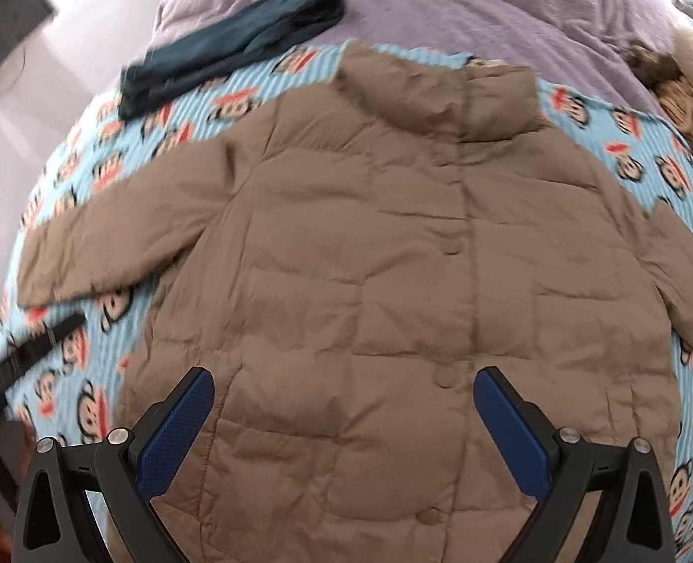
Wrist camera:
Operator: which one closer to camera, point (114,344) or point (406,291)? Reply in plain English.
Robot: Point (406,291) is nearer.
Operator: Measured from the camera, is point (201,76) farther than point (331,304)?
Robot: Yes
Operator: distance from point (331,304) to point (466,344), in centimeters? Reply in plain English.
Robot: ~10.4 centimeters
